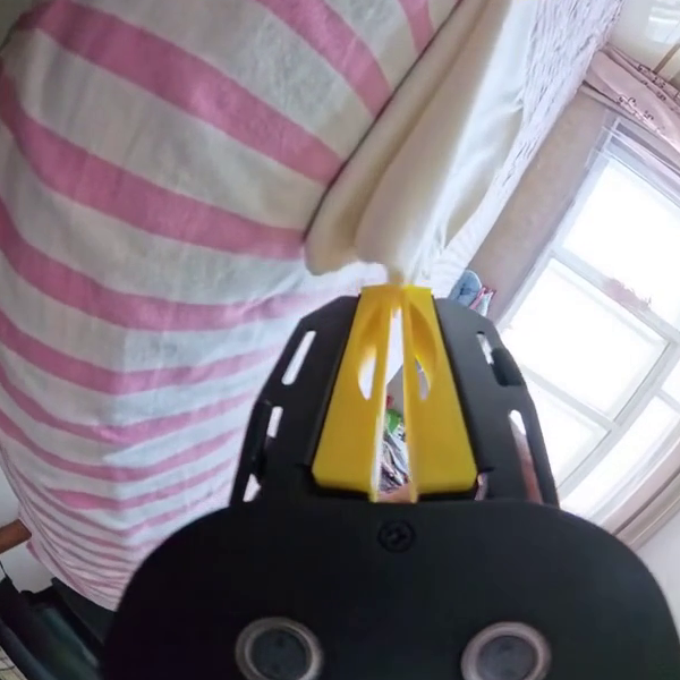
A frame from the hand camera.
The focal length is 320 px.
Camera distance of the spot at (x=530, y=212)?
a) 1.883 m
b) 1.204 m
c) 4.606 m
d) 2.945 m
a
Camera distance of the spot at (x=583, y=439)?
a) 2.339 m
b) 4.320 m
a
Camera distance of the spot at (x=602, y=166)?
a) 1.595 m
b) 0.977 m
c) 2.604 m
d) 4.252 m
a
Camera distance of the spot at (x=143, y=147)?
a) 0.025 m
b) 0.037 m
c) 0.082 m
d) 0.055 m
c
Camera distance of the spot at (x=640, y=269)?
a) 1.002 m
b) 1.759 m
b
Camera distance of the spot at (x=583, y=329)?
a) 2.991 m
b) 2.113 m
b
